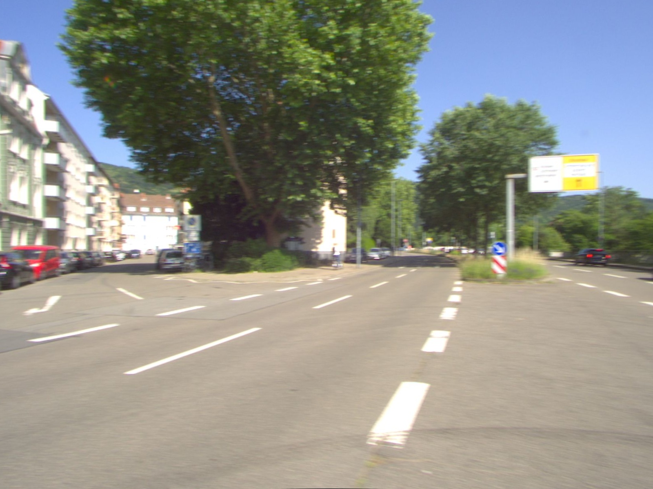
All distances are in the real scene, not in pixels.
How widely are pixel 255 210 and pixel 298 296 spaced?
14.2 metres

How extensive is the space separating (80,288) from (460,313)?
14.4m

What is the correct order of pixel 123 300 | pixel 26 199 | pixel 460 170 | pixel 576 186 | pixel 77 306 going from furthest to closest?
pixel 26 199, pixel 460 170, pixel 576 186, pixel 123 300, pixel 77 306

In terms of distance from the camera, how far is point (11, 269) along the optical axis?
16059 millimetres

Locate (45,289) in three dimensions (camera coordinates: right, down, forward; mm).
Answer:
(-10744, 1667, 15386)

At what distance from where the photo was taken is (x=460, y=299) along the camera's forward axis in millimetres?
11754

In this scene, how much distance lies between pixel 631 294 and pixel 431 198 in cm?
2004

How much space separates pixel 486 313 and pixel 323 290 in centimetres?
683

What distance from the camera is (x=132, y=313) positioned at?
9.86 m

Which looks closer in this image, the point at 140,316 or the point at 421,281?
the point at 140,316

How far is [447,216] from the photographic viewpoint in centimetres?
4079

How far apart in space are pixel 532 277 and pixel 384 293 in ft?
25.9

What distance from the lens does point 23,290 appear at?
1513cm

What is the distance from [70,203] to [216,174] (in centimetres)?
2742

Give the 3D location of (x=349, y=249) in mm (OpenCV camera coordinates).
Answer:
(2629, 535, 44467)

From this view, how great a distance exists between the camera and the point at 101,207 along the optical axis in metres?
68.1

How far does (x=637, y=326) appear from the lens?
26.2ft

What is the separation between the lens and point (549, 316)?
900cm

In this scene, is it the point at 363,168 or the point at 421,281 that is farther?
the point at 363,168

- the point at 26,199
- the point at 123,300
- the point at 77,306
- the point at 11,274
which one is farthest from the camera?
the point at 26,199

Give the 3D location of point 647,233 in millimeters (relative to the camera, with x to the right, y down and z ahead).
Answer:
(31302, -1057, 38766)

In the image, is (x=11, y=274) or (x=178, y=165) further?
(x=178, y=165)

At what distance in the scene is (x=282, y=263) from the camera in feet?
80.5
